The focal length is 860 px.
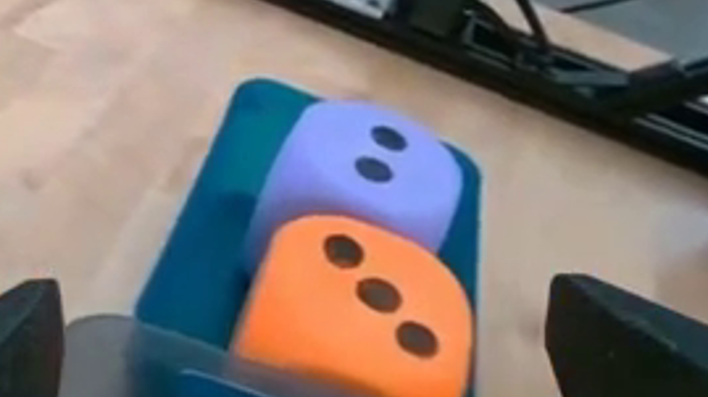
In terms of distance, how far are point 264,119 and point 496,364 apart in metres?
0.16

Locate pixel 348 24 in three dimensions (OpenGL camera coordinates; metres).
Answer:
(-0.006, 0.126, -0.617)

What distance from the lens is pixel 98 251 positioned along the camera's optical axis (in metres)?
0.39

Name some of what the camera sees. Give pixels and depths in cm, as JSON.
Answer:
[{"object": "teal bin", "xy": [211, 243], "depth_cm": 35.2}, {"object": "orange die", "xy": [359, 319], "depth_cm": 30.5}, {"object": "purple die", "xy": [372, 174], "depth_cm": 36.8}]

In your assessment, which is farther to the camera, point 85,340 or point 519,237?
point 519,237

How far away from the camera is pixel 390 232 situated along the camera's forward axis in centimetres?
34.3

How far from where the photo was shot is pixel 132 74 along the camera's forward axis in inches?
19.69

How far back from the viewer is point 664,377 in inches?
3.48

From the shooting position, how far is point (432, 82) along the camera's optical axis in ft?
2.00

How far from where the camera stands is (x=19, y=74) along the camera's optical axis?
0.46 metres

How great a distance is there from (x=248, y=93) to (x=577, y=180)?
0.26m

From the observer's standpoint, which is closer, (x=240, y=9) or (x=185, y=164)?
(x=185, y=164)

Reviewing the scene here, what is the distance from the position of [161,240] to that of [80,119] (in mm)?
95

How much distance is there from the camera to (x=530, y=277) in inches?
19.26

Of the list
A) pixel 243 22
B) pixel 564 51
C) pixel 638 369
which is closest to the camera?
pixel 638 369

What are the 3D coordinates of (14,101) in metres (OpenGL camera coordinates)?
(-0.187, 0.053, -0.445)

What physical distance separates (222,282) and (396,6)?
0.33 meters

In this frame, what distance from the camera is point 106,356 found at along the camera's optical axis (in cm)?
28.7
